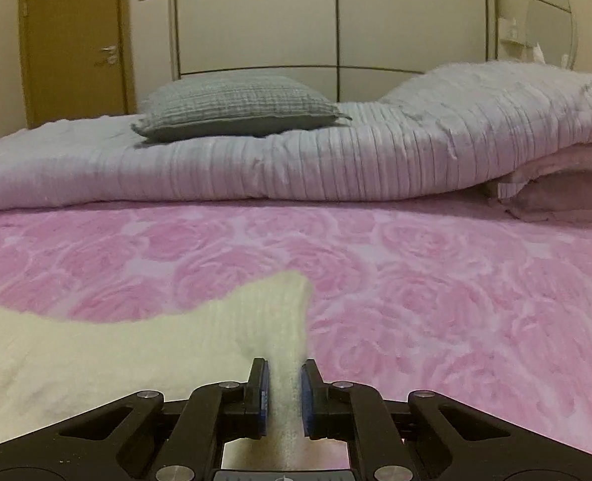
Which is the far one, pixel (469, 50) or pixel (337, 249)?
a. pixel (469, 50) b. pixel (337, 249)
a
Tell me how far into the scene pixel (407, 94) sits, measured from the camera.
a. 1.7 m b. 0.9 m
b
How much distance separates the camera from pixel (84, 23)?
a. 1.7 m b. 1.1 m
a
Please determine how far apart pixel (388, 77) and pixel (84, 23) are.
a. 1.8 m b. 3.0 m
a
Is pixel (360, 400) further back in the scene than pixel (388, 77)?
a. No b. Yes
a
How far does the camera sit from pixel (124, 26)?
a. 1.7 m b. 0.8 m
a
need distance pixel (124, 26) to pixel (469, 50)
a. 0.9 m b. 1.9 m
b
